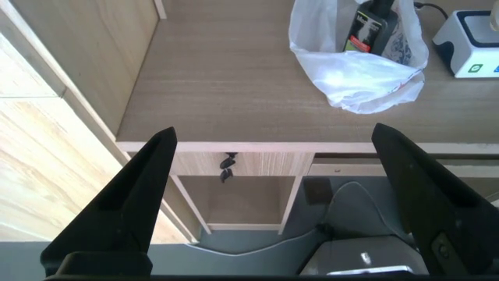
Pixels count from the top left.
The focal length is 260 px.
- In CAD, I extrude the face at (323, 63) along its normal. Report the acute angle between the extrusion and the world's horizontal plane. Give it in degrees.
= 27
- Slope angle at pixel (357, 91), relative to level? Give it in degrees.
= 64
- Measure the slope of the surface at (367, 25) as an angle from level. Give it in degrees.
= 90
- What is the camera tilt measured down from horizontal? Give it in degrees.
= 56
